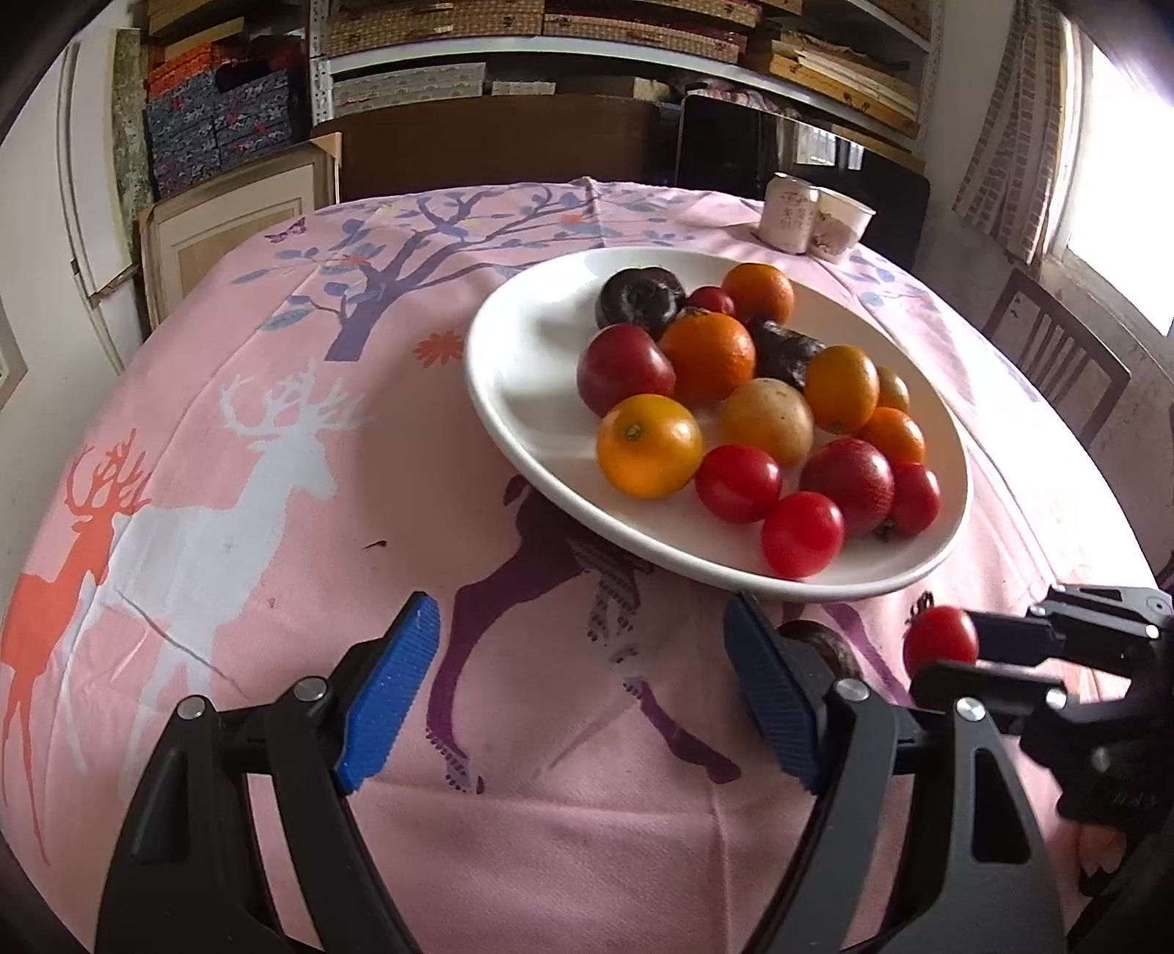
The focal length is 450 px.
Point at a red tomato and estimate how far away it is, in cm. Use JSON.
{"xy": [739, 478], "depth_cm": 14.8}
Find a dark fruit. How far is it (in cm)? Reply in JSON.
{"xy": [621, 365], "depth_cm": 16.7}
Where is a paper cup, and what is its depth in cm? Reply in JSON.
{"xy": [841, 220], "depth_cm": 39.4}
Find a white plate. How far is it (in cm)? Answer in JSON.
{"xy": [532, 329], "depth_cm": 21.9}
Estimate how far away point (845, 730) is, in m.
0.062
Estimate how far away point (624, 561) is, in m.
0.157
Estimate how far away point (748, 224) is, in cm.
48.5
